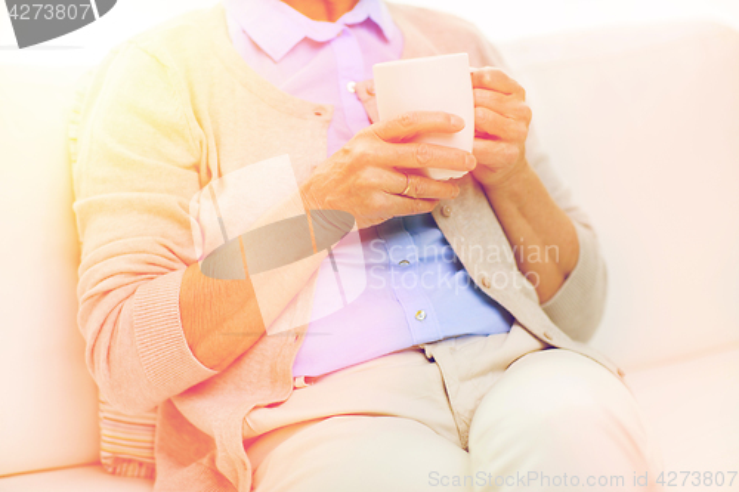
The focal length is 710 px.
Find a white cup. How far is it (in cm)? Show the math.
Position in the image: (429, 96)
Edges: (398, 61), (470, 151)
Size in the image = sqrt((470 - 398)**2 + (151 - 61)**2) = 115 px
Physical size ~ 9.8 cm
Distance = focal length * physical size / size in the image = 710 * 9.8 / 115 = 60.5 cm
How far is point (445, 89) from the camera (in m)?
0.602
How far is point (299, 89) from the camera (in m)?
0.770
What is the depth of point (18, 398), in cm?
73.2
